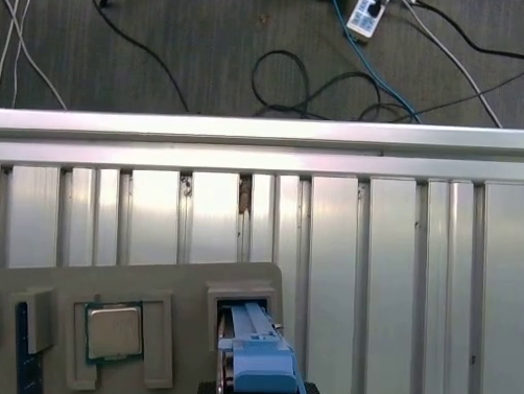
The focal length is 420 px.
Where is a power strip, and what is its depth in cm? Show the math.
Position in the image: (361, 23)
Edges: (354, 8), (379, 20)
Span in pixels = √((379 − 354)² + (20 − 8)²) = 28 px
Actual span ≈ 7.7 cm
Depth = focal length × actual span ÷ span in pixels = 420 × 7.7 ÷ 28 = 115.5 cm
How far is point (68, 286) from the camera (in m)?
0.26
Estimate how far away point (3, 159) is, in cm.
27.5
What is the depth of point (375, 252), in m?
0.28
